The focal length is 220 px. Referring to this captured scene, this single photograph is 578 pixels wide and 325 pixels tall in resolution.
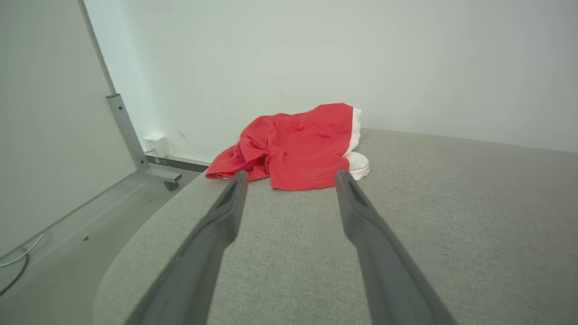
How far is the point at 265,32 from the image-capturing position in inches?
24.27

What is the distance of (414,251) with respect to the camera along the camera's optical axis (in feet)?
0.731

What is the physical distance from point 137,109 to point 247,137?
2.382 feet

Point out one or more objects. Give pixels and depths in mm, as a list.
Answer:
- grey metal stand leg (135, 145): 824 mm
- garment (295, 146): 399 mm

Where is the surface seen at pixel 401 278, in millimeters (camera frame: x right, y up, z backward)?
(32, -31, -63)

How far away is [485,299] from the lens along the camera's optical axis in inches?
7.17

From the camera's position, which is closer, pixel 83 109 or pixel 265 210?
pixel 265 210

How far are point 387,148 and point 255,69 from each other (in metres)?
0.487

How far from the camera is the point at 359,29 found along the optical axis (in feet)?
1.800

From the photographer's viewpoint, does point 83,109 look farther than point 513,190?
Yes

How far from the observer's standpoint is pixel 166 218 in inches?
11.59

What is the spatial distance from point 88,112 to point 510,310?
1.022 meters

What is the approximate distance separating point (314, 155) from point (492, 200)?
9.56 inches

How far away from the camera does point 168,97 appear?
825 mm

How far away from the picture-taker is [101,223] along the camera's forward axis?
0.800 meters

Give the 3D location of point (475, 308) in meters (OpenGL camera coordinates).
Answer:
(0.158, -0.116, -0.177)

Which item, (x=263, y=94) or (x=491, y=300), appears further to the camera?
(x=263, y=94)

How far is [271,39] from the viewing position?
62.2 centimetres
